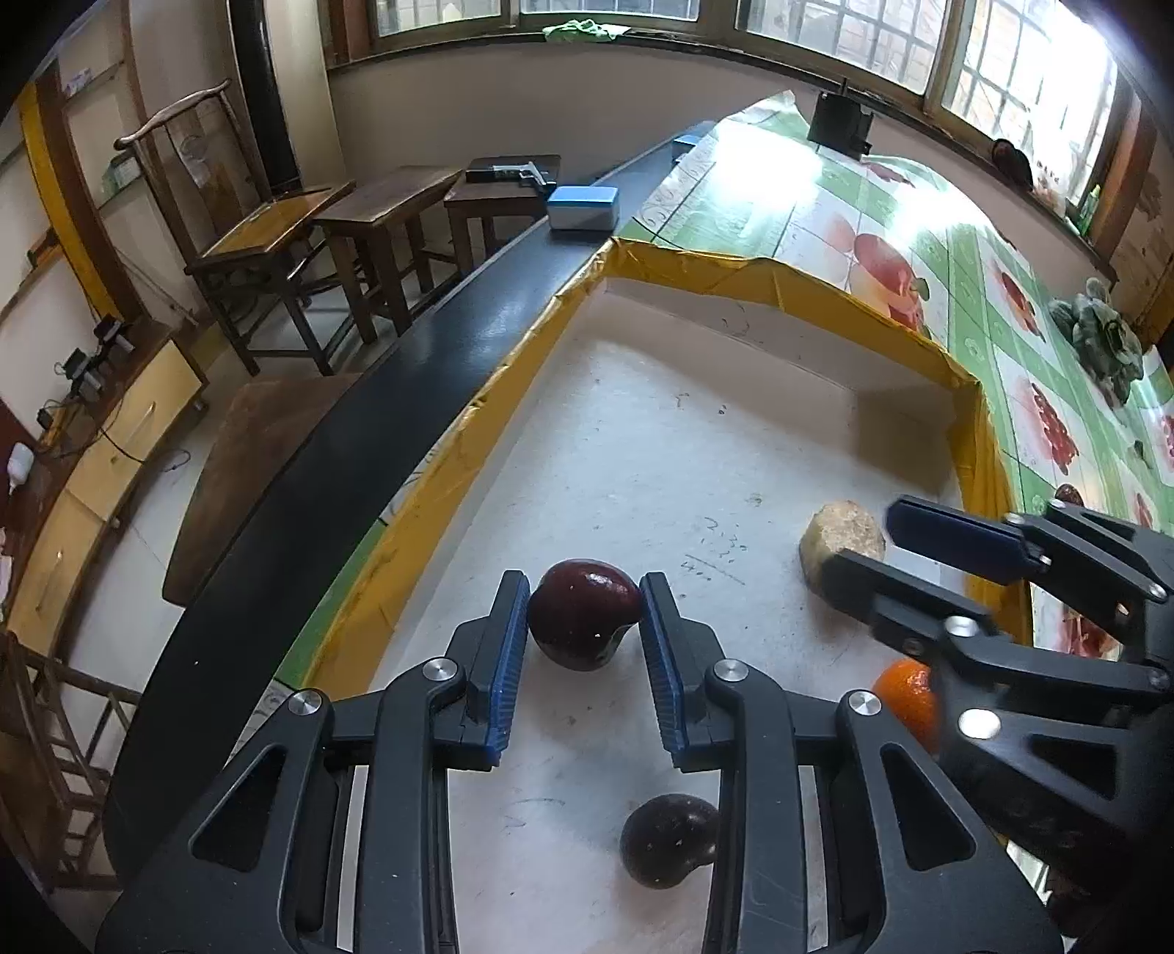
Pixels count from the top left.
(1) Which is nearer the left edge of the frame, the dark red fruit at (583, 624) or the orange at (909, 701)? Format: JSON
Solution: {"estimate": "the dark red fruit"}
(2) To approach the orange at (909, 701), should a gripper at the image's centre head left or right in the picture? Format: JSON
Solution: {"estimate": "right"}
